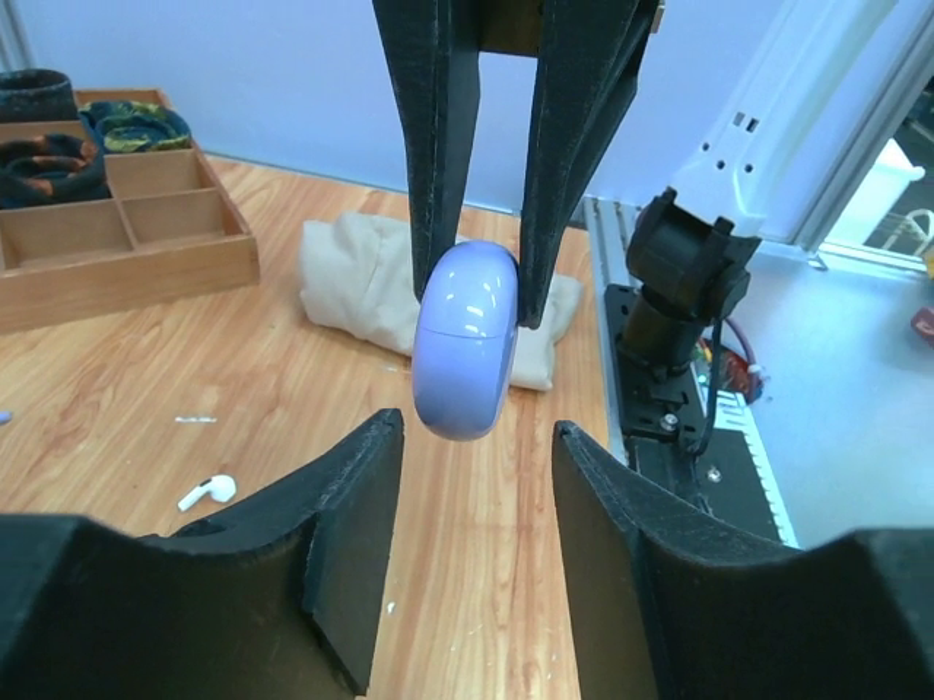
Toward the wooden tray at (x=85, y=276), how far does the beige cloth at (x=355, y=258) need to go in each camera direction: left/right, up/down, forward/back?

left 19.2 cm, down 2.0 cm, back 4.5 cm

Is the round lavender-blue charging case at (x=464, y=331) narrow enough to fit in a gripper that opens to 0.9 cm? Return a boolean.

false

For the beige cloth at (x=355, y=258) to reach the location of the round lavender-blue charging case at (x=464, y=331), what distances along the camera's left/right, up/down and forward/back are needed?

right 9.5 cm, down 7.3 cm, back 34.3 cm

